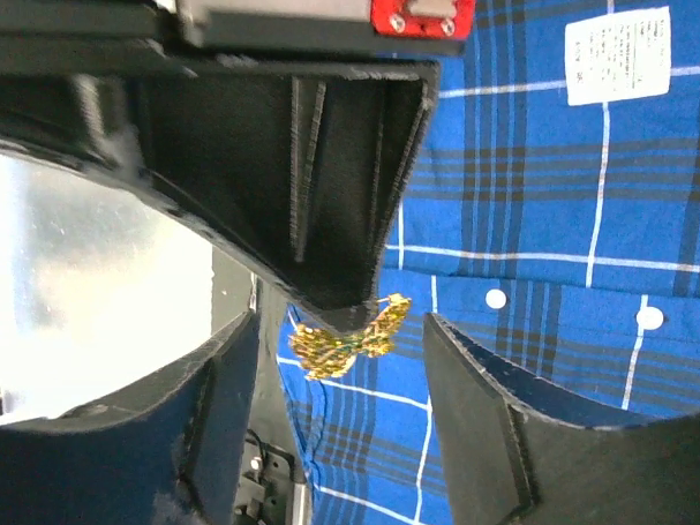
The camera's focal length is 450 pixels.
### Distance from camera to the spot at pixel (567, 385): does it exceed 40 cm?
no

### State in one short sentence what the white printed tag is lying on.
The white printed tag is on the blue plaid cloth.

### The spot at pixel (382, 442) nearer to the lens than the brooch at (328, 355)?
no

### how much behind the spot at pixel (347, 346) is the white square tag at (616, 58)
9.7 cm

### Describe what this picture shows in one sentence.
A dark gripper is positioned over a blue plaid cloth with white buttons, with a small gold ornament near its jaws and a white printed tag at the upper right.

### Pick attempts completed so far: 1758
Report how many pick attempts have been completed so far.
1758 pick attempts

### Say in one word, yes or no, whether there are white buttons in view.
Yes

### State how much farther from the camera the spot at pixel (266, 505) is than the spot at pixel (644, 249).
16.5 cm

